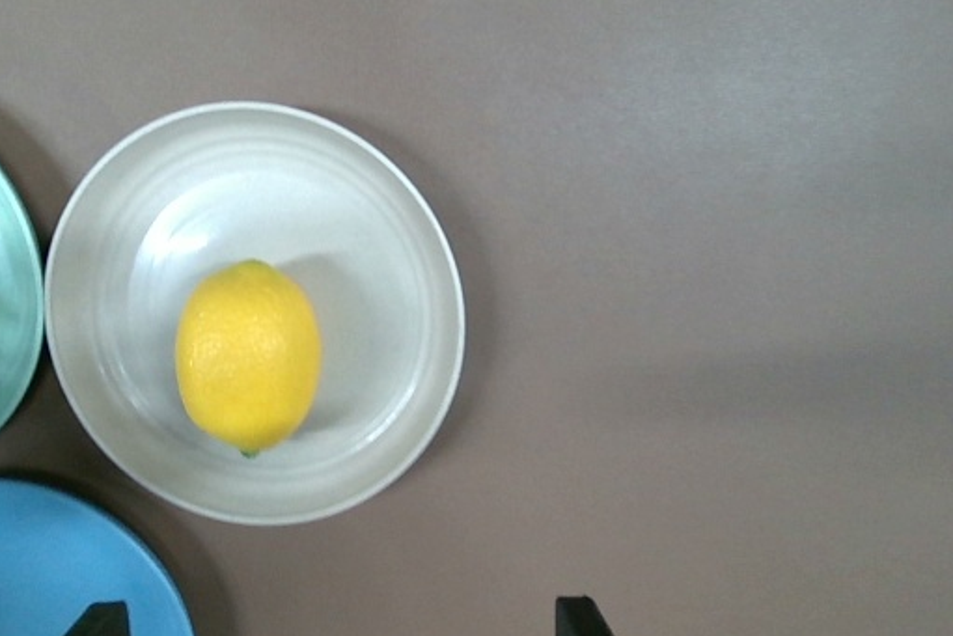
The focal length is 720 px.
### If you stood behind the camera looking the way it points, which hand would be on the side of the lemon: right or left?
1: right 2: left
2

### Suppose a sheet of paper hides the photo's right half. Would most of the lemon be hidden?
1: no 2: yes
1

